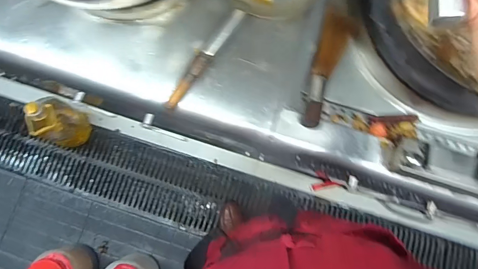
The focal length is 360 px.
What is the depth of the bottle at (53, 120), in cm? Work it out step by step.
Endpoints: (23, 109), (91, 133)
Physical size ≈ 27.4 cm
Size in pixels = √((91 - 23)² + (133 - 109)²) = 72 px
Distance from the camera = focal length · physical size / size in pixels = 360 · 27.4 / 72 = 137.0 cm
